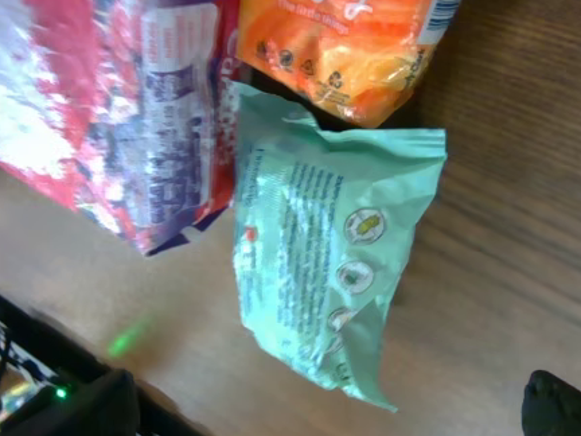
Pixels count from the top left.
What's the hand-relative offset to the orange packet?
0.5 centimeters right / 6.9 centimeters up / 5.5 centimeters forward
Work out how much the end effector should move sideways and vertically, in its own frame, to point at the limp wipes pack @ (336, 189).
0.3 centimeters right / 3.0 centimeters up
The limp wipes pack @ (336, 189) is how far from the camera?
12.7 centimeters
